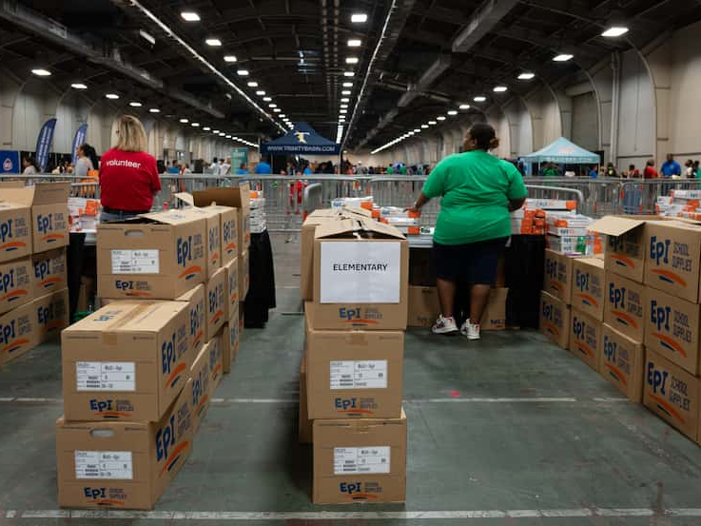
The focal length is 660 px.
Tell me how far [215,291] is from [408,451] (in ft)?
5.10

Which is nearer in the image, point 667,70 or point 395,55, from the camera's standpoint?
point 667,70

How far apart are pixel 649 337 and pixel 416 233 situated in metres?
2.62

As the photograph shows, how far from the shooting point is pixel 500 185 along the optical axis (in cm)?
540

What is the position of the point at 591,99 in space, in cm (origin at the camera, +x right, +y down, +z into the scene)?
(884, -601, 2423)

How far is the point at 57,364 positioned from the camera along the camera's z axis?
15.9 ft

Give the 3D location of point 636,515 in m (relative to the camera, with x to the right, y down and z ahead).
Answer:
(1.21, 1.07, 2.79)

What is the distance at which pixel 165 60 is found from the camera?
24812 millimetres

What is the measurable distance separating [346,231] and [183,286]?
1045mm

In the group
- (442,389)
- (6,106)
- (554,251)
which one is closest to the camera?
(442,389)

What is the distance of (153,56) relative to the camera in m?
22.9

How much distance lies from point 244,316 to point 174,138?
137 feet

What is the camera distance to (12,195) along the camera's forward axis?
5.54 metres

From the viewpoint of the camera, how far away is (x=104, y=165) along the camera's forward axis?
533cm

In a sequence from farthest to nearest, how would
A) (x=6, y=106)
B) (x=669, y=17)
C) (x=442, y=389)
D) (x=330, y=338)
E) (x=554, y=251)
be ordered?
(x=6, y=106), (x=669, y=17), (x=554, y=251), (x=442, y=389), (x=330, y=338)

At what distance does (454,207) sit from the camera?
5436 millimetres

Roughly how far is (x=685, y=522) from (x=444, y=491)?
99 centimetres

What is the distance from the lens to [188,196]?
5.36 metres

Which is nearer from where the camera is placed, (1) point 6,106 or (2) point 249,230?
(2) point 249,230

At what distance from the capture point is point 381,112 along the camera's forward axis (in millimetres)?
42558

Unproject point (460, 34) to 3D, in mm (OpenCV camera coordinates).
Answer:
(3128, -6473, 18712)

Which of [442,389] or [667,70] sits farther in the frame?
[667,70]

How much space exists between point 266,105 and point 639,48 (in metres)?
23.0
